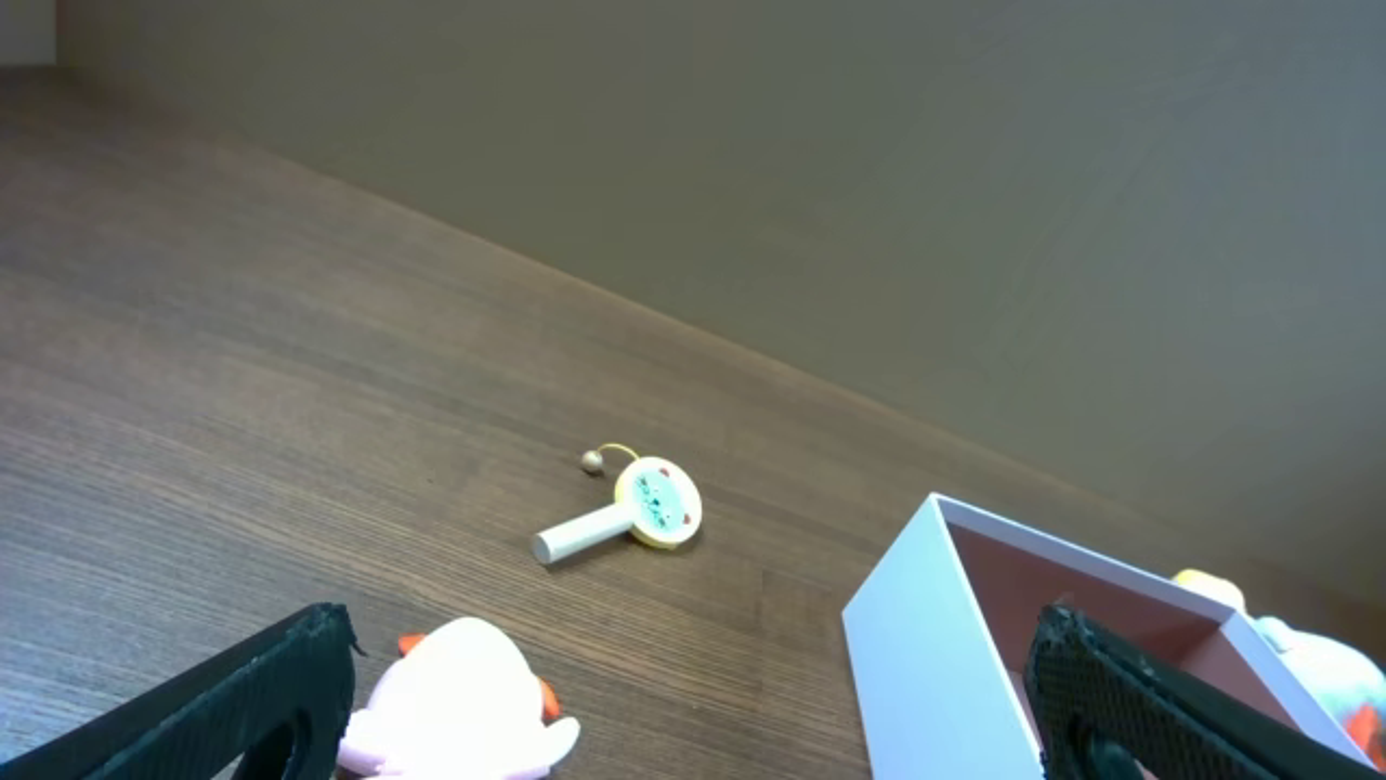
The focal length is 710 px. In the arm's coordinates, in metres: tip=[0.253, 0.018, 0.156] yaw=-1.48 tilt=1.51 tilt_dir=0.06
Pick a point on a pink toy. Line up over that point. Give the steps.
Pink toy: at (449, 722)
Where the gripper would land: below the picture
Error right in the picture ~ -0.023 m
Error up in the picture ~ 0.065 m
Picture right, in the arm's axes = (cos(yaw), sin(yaw)) = (cos(-1.48), sin(-1.48)) = (0.091, -0.996)
Picture up, in the arm's axes = (-sin(yaw), cos(yaw)) = (0.996, 0.091)
Move = error right * picture right + error up * picture up = -0.023 * (0.091, -0.996) + 0.065 * (0.996, 0.091) = (0.063, 0.029) m
New position = tip + move = (0.253, 0.018) + (0.063, 0.029) = (0.316, 0.047) m
Distance to move = sqrt(0.063**2 + 0.029**2) = 0.069 m
Lined up already (within 0.02 m)? 0.069 >= 0.02, so no
